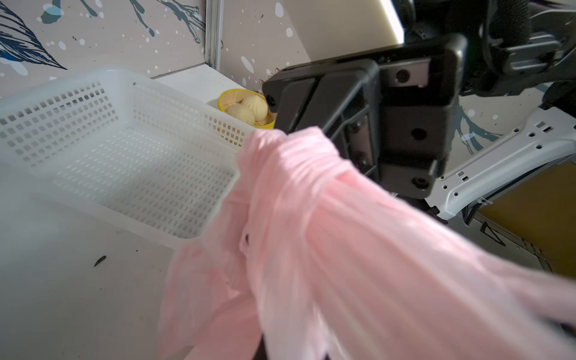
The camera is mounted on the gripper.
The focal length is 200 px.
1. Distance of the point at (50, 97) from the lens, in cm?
Roughly 32.4 cm from the viewpoint.
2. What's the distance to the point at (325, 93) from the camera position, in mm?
I'd estimate 90 mm.
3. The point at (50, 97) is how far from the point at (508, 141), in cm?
Somewhere around 71.1 cm.
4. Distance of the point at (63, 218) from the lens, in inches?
Roughly 12.2 in from the viewpoint.
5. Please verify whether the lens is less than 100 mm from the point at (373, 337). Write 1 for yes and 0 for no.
1
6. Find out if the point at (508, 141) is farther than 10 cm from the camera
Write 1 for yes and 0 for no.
1
